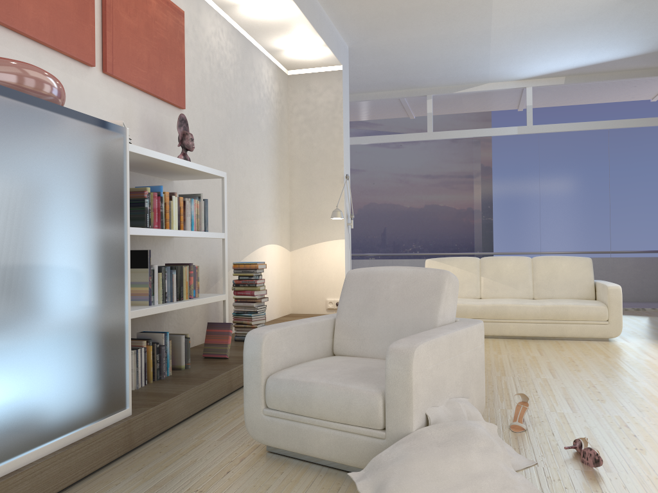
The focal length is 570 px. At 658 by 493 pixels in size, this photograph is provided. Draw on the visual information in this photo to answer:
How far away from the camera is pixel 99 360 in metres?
2.54

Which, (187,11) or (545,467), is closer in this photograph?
(545,467)

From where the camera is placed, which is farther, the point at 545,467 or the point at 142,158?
the point at 142,158

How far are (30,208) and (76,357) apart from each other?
0.66 meters

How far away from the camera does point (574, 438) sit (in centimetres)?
284

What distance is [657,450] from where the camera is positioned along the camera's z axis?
2.65m

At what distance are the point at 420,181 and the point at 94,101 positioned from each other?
40.0ft

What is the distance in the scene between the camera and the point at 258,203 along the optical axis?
6.19 metres

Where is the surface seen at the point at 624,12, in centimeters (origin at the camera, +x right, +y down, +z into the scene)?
(332, -263, 639)

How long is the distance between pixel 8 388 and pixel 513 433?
91.1 inches

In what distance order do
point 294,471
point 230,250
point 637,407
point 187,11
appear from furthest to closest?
1. point 230,250
2. point 187,11
3. point 637,407
4. point 294,471

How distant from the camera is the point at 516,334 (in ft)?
19.5

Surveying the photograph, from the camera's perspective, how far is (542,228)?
8.86 m

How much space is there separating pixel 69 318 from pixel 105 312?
0.23m

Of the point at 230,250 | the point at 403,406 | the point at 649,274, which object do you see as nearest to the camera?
the point at 403,406

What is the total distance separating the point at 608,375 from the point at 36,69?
4129 millimetres

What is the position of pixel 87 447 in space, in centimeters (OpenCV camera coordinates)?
(-102, 85, 241)

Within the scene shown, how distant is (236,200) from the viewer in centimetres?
564

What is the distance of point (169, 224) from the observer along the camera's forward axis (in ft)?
12.1

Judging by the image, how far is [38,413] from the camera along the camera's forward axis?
2189 millimetres

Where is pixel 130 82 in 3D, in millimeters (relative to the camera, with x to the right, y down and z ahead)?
(-1351, -1119, 3884)

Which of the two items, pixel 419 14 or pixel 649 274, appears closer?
pixel 419 14

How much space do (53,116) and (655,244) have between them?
28.2ft
